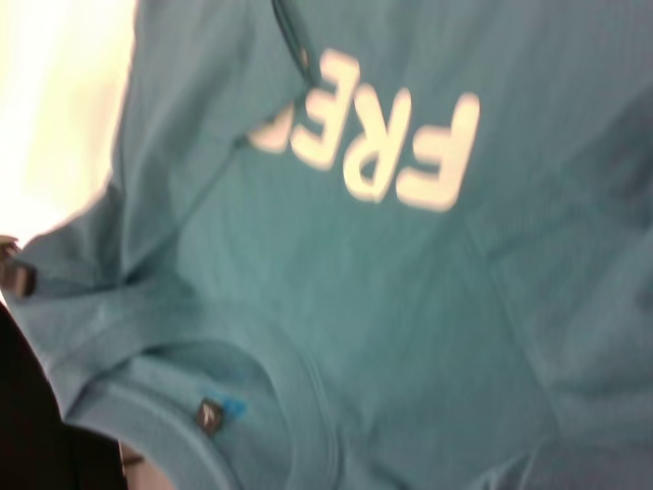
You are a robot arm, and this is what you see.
Query: 0.1 meters: is the collar @ column 297, row 399 farther than that from the camera? Format: JSON
Result: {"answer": true}
Query: depth from camera for point column 535, row 326
In meters, please. Format: JSON
Result: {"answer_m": 0.250}
Query: How much distance separates the camera from point column 70, row 145? In meters, please. Format: JSON
Result: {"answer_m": 0.529}
